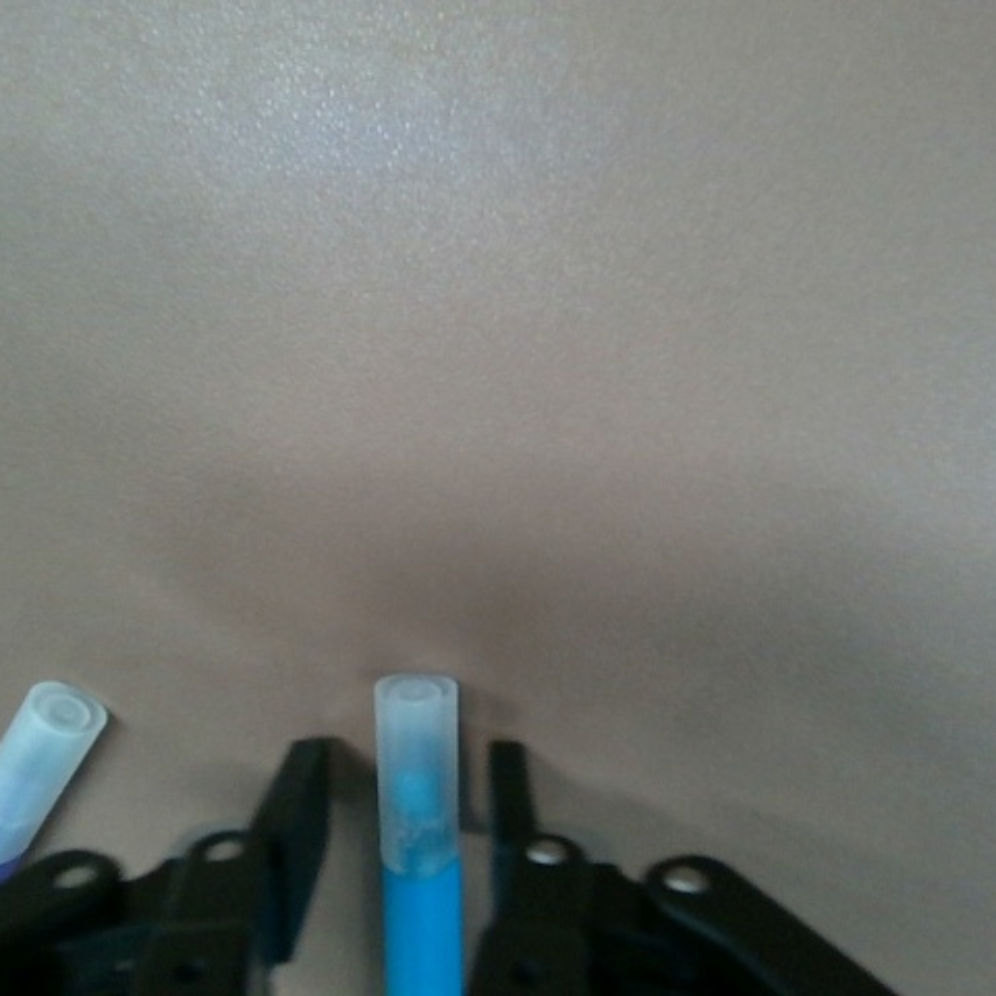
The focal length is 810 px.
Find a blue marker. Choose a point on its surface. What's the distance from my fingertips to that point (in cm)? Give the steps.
Where the fingertips would meet: at (412, 793), depth ≈ 16.4 cm
Blue marker: at (416, 704), depth ≈ 15.0 cm
Ahead = object depth - fingertip depth = 15.0 - 16.4 = -1.4 cm
Right of the fingertips ≈ 0.2 cm
Down from the fingertips ≈ -2.2 cm
Straight-line distance = √(ahead² + right² + down²) = √((-1.4)² + 0.2² + (-2.2)²) = 2.6 cm
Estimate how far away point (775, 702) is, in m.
0.149
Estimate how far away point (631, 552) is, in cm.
14.7
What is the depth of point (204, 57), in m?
0.138
